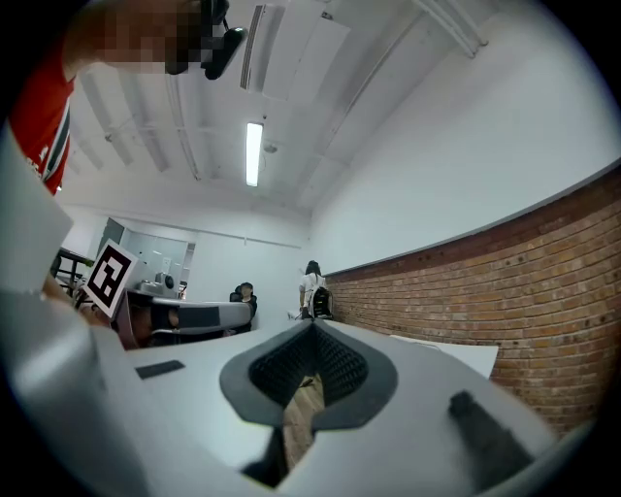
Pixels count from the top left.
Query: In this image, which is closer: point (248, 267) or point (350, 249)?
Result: point (350, 249)
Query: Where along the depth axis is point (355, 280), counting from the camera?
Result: 1.96 m
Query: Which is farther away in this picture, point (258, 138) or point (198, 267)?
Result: point (198, 267)
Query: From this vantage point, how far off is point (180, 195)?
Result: 2.65 m
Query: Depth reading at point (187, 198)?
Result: 2.71 m
